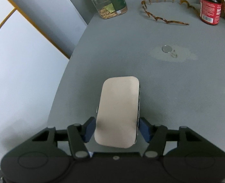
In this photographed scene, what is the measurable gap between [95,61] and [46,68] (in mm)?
215

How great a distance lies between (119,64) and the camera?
8.85 inches

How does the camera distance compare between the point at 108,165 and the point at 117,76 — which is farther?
the point at 117,76

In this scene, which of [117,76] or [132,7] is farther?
[132,7]

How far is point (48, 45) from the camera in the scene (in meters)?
0.340

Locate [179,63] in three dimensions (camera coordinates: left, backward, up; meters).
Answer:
(-0.116, -0.176, 0.047)

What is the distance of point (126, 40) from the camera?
0.802 ft

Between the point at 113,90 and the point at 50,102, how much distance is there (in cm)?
32.8

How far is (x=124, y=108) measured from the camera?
0.135 m

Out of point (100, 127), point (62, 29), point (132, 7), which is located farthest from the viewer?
point (62, 29)

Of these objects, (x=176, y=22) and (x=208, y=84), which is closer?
(x=208, y=84)

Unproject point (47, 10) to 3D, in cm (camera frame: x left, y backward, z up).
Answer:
(27.2, -34.0, 32.8)

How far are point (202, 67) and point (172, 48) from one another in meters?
0.069

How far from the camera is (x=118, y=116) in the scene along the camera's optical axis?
0.132 metres

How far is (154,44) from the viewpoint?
211 millimetres

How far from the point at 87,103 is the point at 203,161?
20.3 centimetres

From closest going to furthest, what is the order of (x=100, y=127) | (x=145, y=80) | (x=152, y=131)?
(x=152, y=131) < (x=100, y=127) < (x=145, y=80)

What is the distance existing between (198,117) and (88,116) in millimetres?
182

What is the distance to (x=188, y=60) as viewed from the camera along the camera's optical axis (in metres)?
0.172

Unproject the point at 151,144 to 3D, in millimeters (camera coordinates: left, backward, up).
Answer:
(-23, -62, -32)

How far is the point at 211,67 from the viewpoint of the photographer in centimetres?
14.9

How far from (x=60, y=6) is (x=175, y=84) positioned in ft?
1.567

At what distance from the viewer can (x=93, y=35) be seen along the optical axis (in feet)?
0.984
